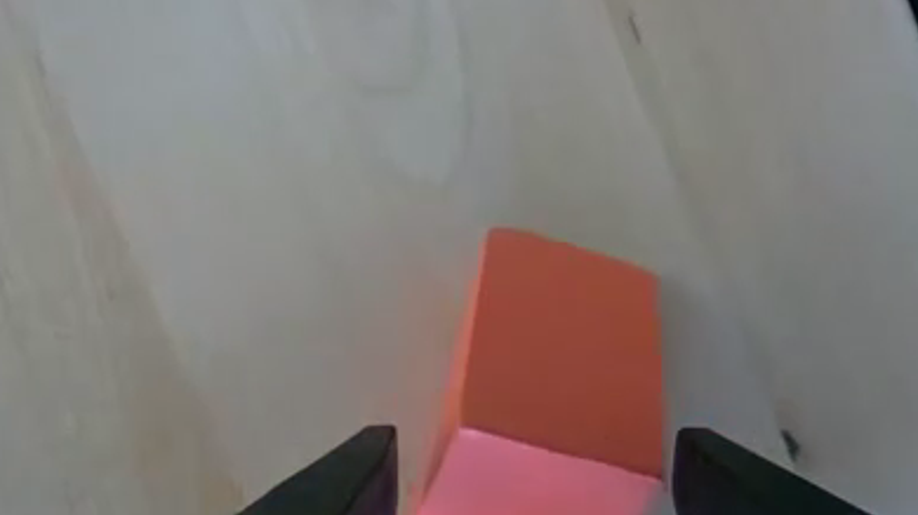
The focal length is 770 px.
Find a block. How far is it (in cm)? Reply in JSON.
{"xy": [537, 490], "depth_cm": 10.6}
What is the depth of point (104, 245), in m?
0.123
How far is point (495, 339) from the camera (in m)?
0.110
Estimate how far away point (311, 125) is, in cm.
12.5
